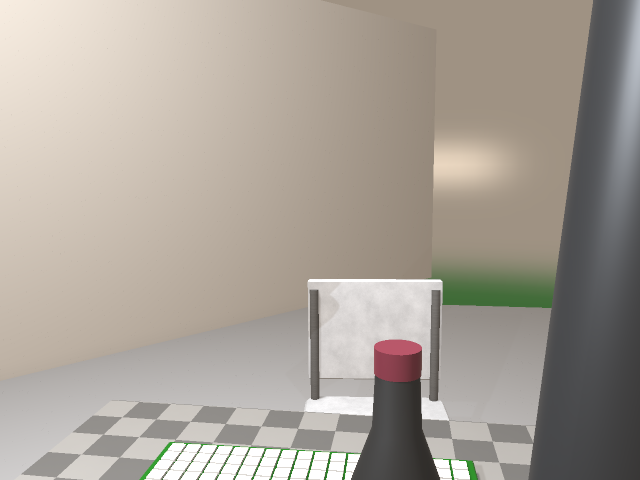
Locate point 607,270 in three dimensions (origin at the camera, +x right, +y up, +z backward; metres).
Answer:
(0.079, -0.008, -0.151)

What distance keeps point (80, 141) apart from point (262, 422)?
3012mm

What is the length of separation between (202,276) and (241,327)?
1.616ft

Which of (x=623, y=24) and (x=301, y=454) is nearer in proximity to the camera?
(x=623, y=24)

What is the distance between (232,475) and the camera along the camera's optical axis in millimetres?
587

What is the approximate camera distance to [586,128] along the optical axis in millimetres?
158

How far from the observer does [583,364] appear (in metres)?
0.158

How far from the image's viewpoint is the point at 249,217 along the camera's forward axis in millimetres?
4178

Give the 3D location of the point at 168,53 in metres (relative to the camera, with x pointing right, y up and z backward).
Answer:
(-0.992, 1.221, -3.617)

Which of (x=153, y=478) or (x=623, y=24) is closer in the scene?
(x=623, y=24)

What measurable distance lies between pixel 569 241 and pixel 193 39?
12.864 feet

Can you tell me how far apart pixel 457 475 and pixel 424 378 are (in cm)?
120.7

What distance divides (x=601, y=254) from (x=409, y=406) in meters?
0.211

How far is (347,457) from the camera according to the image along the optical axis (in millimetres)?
627

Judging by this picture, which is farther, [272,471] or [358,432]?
[358,432]

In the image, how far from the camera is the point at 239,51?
13.044 ft

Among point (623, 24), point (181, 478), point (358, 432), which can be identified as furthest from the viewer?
point (358, 432)

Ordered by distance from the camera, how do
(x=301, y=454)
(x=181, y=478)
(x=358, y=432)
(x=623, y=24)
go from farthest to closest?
(x=358, y=432), (x=301, y=454), (x=181, y=478), (x=623, y=24)

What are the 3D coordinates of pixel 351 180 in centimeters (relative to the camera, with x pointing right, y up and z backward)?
(27.8, 52.5, -487.2)

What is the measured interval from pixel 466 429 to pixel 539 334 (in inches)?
136.72

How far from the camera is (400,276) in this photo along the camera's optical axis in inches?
215.17

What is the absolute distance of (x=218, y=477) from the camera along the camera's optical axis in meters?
0.584

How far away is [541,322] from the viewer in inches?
164.37
